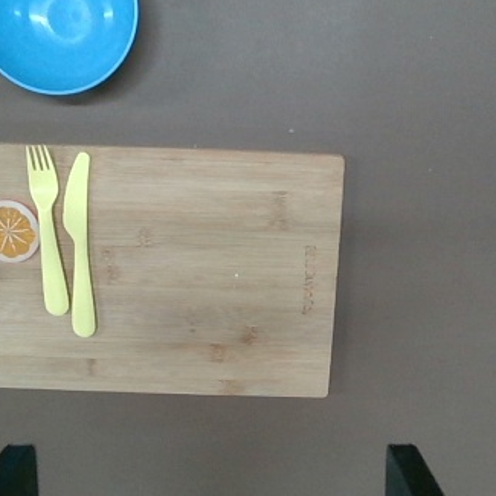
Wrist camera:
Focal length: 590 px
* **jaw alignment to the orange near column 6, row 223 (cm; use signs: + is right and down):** (-21.2, -3.9)
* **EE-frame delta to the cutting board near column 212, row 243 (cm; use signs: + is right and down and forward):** (-2.5, -2.0, +38.6)
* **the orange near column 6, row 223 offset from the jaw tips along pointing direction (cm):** 37.6
